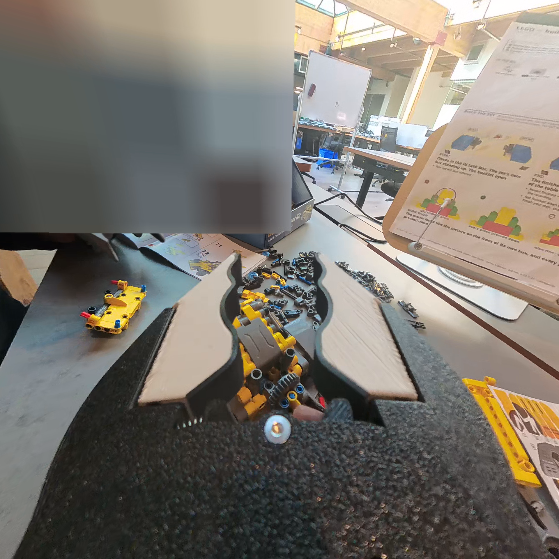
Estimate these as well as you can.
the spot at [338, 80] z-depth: 273 cm
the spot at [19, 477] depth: 16 cm
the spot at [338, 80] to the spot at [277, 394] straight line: 358 cm
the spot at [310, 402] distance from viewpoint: 19 cm
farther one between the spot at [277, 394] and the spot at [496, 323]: the spot at [496, 323]
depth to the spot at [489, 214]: 37 cm
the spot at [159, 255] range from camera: 39 cm
